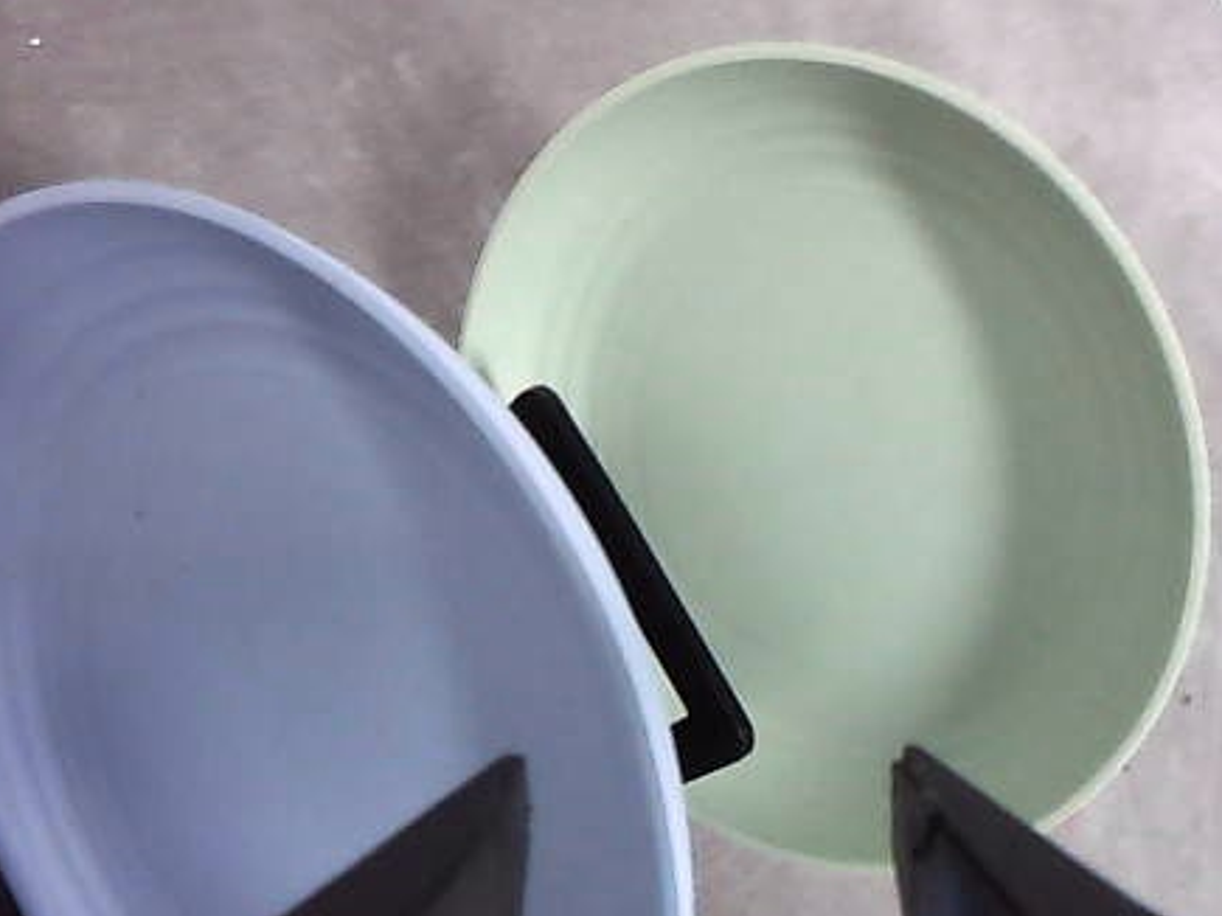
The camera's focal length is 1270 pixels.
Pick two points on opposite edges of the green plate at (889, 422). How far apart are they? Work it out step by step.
Physical size: about 18.6 cm
Edges: (678, 59), (1056, 821)
Size in the image = sqrt((1056 - 678)^2 + (821 - 59)^2) = 851 px
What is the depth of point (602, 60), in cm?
47.1
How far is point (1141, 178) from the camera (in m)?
0.63
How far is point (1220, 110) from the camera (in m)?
0.69
